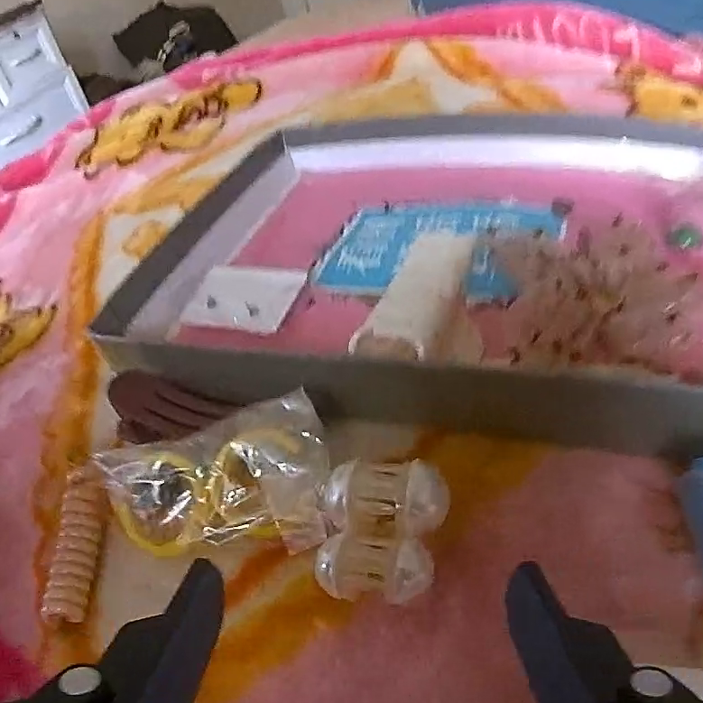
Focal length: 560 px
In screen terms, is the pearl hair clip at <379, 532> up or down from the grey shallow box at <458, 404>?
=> Down
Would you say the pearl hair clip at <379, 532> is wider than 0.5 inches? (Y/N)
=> Y
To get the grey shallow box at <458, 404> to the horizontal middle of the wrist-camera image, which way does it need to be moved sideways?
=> Left
